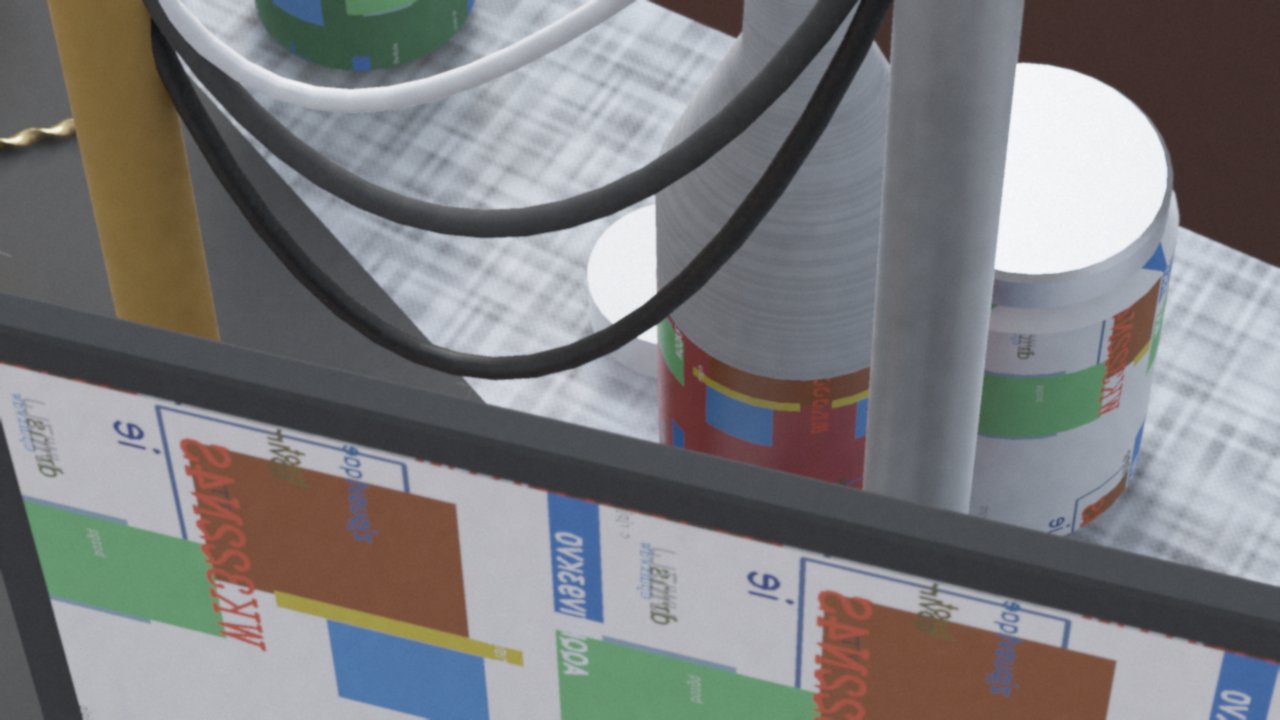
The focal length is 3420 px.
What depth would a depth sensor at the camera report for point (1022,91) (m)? around 0.979 m
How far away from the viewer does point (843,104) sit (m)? around 0.839 m
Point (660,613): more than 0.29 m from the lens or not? yes
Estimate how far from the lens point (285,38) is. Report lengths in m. around 1.156 m
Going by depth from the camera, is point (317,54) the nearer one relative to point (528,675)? no
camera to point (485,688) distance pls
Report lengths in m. around 0.592 m
